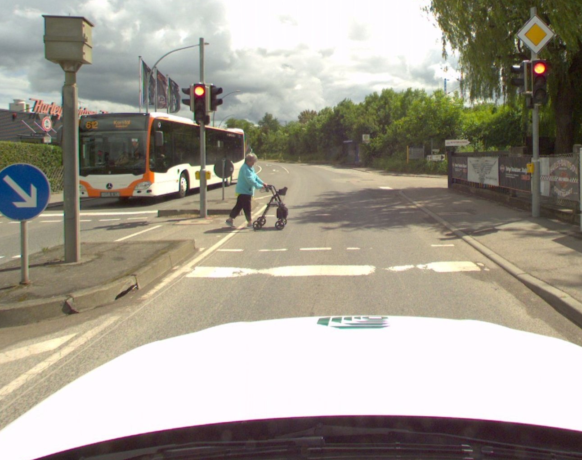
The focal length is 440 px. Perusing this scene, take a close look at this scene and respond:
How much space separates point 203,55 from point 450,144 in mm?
25741

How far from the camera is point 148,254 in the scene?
6414 millimetres

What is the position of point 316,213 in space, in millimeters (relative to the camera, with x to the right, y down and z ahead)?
(705, -437, 11032)

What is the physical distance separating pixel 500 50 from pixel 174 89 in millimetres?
28408

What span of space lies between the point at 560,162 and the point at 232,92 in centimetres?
5425

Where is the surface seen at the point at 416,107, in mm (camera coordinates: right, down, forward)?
(10666, -10114, 34719)

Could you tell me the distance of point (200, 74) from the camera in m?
10.2

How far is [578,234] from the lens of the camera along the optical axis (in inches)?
257

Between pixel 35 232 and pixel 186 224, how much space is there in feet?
9.87

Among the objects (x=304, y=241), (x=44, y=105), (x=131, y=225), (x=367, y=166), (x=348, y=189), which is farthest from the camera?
(x=367, y=166)

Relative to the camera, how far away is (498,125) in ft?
109

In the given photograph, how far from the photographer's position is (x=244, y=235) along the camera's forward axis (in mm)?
8416

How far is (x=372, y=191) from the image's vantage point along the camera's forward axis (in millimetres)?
16447

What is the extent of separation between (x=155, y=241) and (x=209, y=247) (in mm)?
828

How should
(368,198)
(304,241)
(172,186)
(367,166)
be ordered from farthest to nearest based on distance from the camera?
(367,166) → (172,186) → (368,198) → (304,241)

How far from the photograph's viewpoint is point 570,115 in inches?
689

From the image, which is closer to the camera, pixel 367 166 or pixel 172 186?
pixel 172 186

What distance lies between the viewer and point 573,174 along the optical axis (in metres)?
7.44

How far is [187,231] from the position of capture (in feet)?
30.2

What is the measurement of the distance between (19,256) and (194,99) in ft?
15.7

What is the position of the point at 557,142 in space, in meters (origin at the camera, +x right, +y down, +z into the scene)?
(12.37, -3.87, 18.49)

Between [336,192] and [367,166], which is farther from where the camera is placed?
[367,166]

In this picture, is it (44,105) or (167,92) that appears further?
(167,92)
